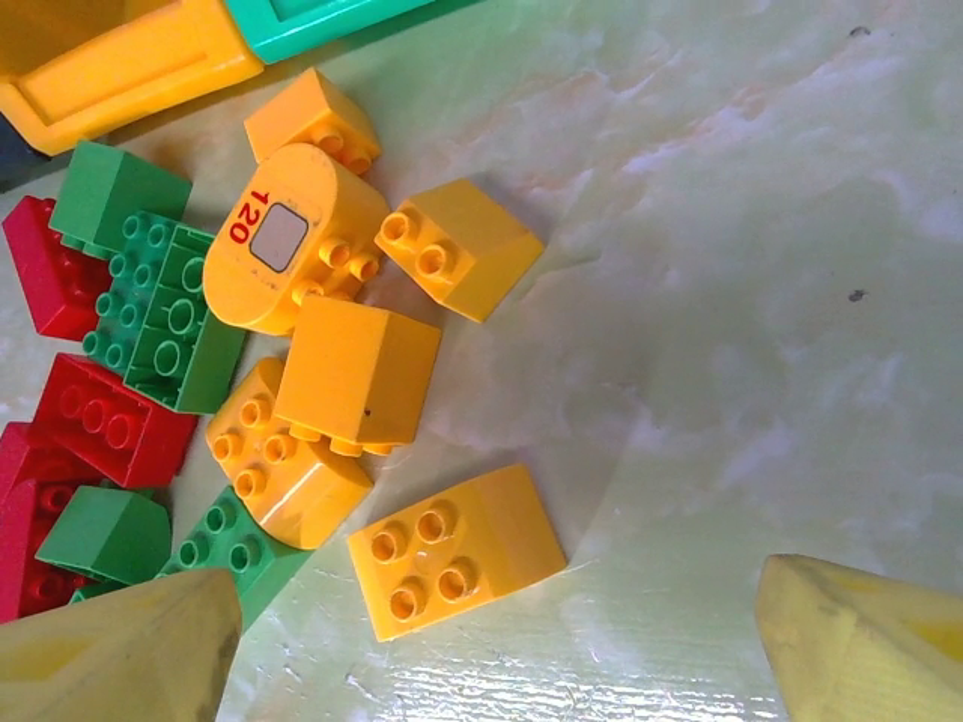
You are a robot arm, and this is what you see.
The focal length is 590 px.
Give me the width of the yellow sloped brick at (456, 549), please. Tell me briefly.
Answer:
To grasp the yellow sloped brick at (456, 549), the gripper must open about 3.1 cm.
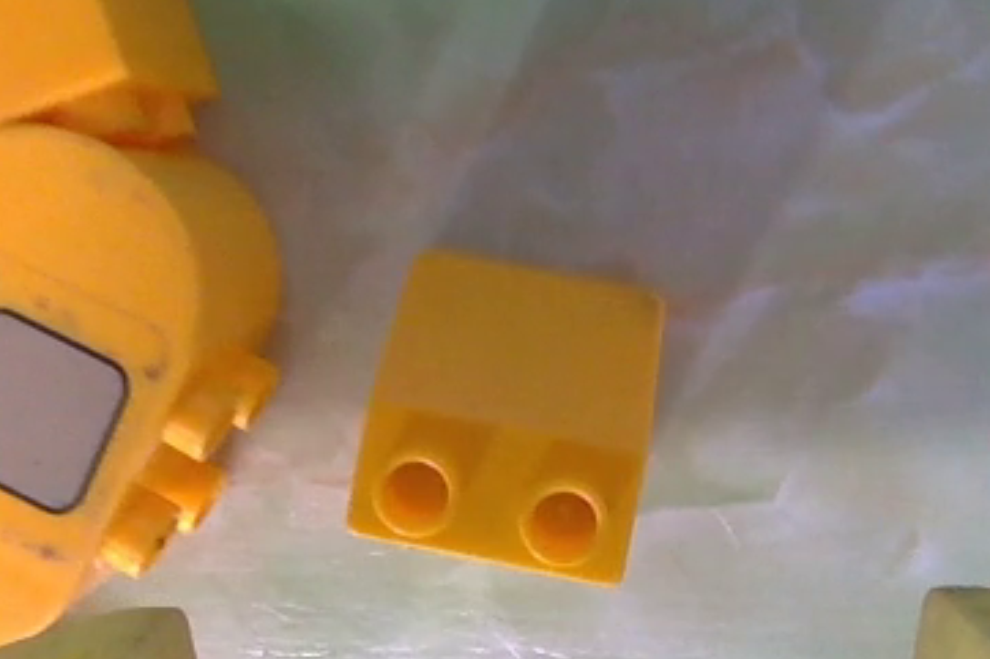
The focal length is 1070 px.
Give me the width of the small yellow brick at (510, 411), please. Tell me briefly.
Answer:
To grasp the small yellow brick at (510, 411), the gripper must open about 3.3 cm.
